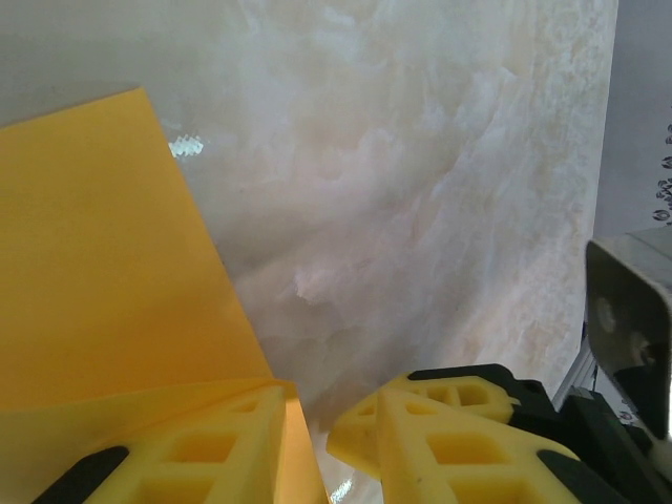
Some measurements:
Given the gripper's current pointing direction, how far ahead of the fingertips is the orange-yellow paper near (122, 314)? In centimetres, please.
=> 0.7 cm
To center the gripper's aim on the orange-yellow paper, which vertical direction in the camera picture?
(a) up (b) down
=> a
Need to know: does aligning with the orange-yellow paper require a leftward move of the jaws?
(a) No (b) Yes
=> b
